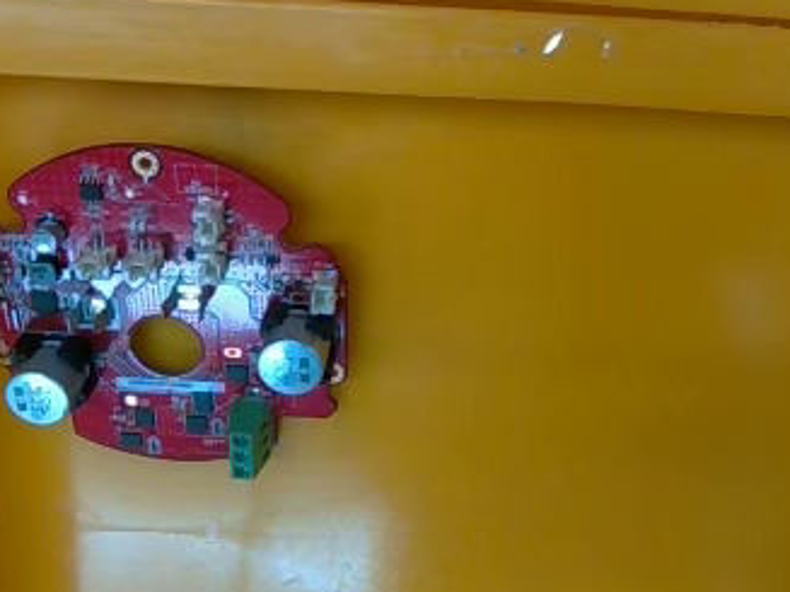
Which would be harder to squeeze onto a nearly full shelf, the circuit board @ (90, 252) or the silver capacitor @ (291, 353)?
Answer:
the circuit board
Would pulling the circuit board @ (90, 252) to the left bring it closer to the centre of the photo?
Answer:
no
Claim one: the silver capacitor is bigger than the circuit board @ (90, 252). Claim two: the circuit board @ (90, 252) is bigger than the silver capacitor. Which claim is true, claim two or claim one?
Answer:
claim two
